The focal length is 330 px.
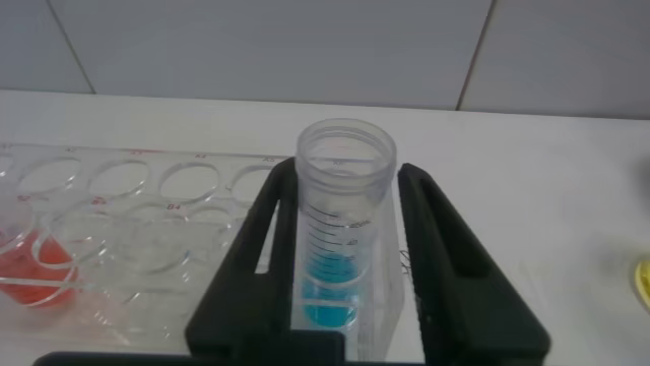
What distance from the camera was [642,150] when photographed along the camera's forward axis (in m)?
0.304

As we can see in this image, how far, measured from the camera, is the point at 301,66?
1.074ft

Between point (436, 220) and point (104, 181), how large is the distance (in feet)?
0.547

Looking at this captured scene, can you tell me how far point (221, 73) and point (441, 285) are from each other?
1.063 ft

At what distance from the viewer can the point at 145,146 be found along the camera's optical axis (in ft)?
1.006

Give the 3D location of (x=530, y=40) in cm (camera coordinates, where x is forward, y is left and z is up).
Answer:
(29.6, -18.9, 13.3)

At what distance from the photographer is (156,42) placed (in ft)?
1.048

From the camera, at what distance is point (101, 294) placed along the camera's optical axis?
177 millimetres

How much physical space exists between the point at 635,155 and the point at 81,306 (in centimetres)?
44.7

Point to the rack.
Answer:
(142,218)

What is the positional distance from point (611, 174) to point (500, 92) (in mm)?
121

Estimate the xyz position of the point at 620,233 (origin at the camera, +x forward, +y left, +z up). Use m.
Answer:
(0.234, -0.214, -0.033)

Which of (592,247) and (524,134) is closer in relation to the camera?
(592,247)

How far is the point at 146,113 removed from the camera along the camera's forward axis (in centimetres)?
34.1

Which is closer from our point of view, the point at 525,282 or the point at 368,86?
the point at 525,282

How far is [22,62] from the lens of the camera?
1.123 ft

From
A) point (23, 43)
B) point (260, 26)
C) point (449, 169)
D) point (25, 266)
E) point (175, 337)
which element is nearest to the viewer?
point (25, 266)

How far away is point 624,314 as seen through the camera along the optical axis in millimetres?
190
